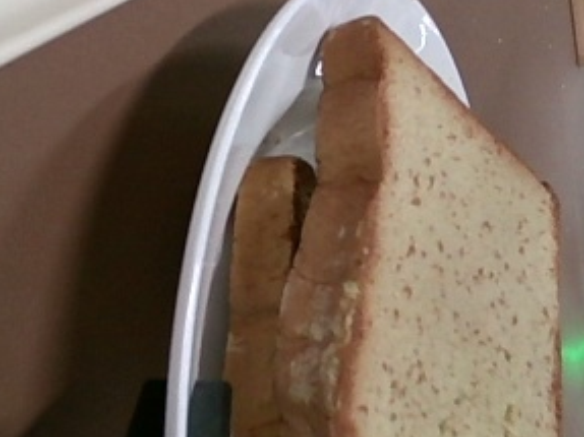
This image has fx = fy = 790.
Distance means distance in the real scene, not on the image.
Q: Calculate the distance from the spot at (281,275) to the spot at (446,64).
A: about 120 mm
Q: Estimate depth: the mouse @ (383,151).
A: mouse not found
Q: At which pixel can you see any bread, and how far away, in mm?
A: (450,283), 199 mm
